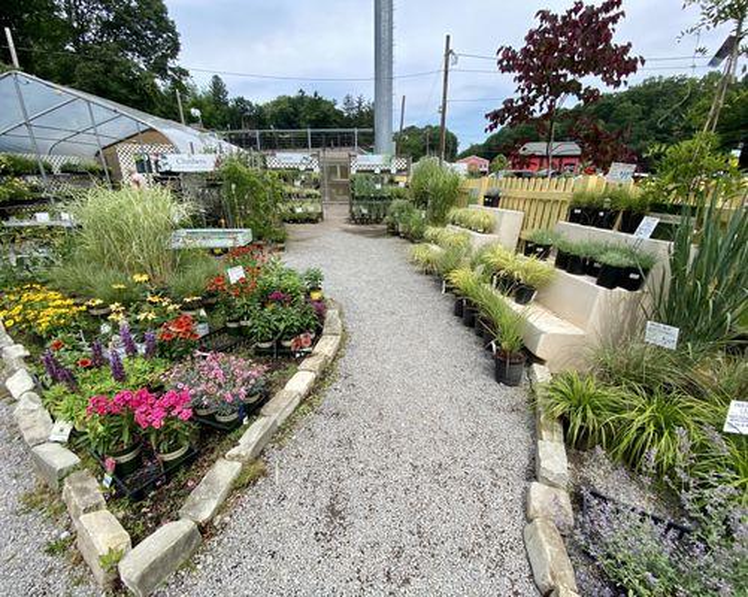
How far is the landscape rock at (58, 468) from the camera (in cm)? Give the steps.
Endpoints: (34, 446), (67, 476)
Real size ~ 21.9 cm
Apparent size = sqrt((67 - 34)**2 + (476 - 446)**2) = 45 px
Focal length ~ 320 px
Distance = focal length * real size / apparent size = 320 * 21.9 / 45 = 155.7 cm
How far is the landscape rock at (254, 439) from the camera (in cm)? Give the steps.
Endpoints: (274, 416), (236, 461)
Real size ~ 32.5 cm
Apparent size = sqrt((274 - 236)**2 + (461 - 416)**2) = 59 px
Distance = focal length * real size / apparent size = 320 * 32.5 / 59 = 176.3 cm
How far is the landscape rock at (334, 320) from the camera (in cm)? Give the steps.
Endpoints: (332, 308), (332, 335)
Real size ~ 25.6 cm
Apparent size = 335 - 308 = 27 px
Distance = focal length * real size / apparent size = 320 * 25.6 / 27 = 303.4 cm
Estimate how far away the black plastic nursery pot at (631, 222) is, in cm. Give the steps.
Endpoints: (633, 212), (628, 233)
Real size ~ 20.1 cm
Apparent size = sqrt((633 - 628)**2 + (233 - 212)**2) = 22 px
Distance = focal length * real size / apparent size = 320 * 20.1 / 22 = 292.4 cm
